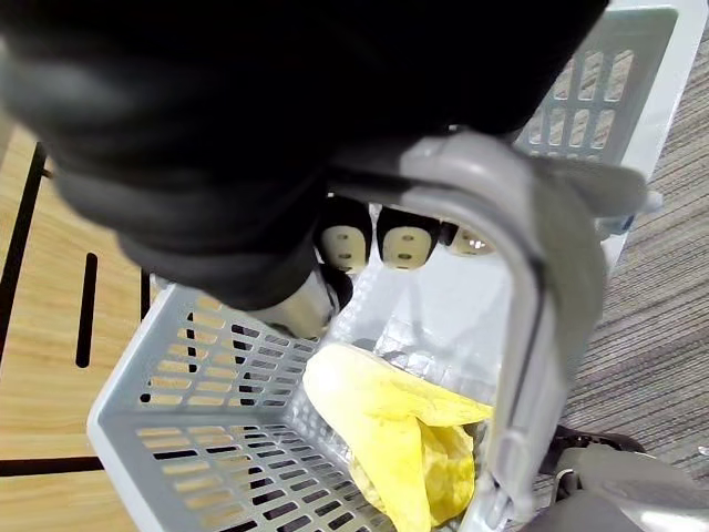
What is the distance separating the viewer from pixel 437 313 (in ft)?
1.213

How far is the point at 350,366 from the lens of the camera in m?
0.356

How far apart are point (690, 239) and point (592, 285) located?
675mm

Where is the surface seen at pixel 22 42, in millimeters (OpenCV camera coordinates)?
(-37, -27, 37)

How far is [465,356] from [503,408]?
0.275 metres

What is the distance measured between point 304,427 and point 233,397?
99 millimetres

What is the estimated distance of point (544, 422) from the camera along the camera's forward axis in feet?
0.254

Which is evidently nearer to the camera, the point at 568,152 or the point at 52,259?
the point at 568,152

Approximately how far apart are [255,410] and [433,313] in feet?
0.745

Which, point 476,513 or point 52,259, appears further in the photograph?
point 52,259

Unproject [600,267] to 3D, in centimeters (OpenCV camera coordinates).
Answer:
(4.6, -0.2, 6.1)

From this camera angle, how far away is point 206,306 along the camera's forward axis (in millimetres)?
291

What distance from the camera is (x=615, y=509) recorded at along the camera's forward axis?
198 millimetres

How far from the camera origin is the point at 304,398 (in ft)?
1.335

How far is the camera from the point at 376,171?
0.209ft

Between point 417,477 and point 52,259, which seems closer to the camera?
point 417,477

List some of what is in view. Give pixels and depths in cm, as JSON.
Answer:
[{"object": "white basket", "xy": [201, 444], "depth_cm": 29.5}]

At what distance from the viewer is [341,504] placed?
292mm
